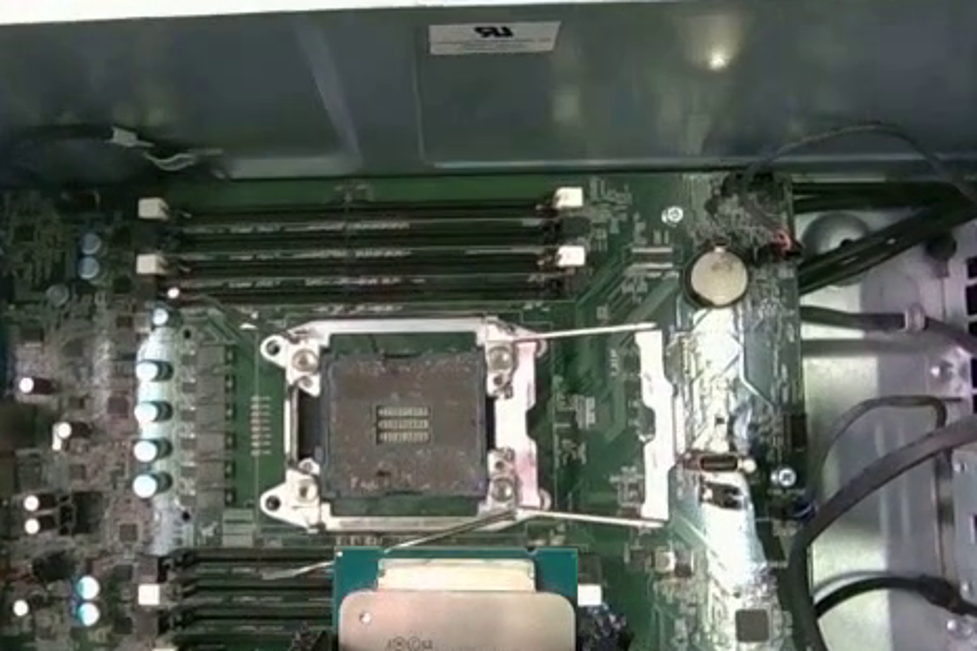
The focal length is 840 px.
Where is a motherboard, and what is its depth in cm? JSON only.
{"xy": [276, 374], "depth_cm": 30.7}
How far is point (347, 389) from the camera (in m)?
0.302
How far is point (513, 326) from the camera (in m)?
0.302
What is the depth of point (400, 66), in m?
0.215
